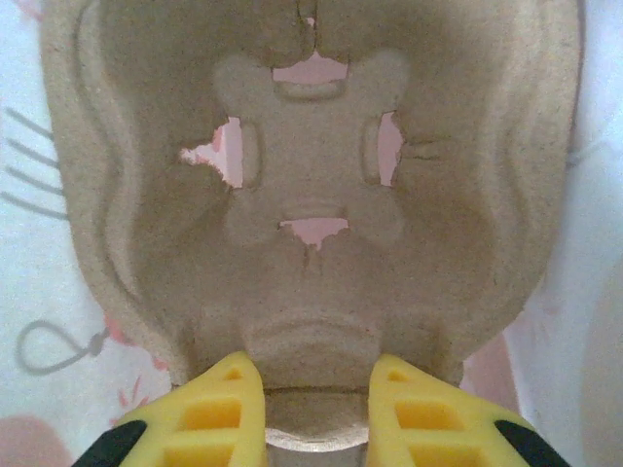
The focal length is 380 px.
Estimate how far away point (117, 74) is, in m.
0.079
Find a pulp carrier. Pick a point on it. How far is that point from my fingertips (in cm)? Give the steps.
Where the fingertips would meet: at (318, 378), depth ≈ 9.3 cm
Pulp carrier: at (311, 195), depth ≈ 11.9 cm
Forward = object depth - fingertip depth = 11.9 - 9.3 = 2.6 cm
Right of the fingertips ≈ -0.2 cm
Down from the fingertips ≈ -4.8 cm
Straight-line distance = sqrt(forward^2 + right^2 + down^2) = sqrt(2.6^2 + (-0.2)^2 + (-4.8)^2) = 5.5 cm
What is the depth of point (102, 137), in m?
0.078
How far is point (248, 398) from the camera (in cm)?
7.1
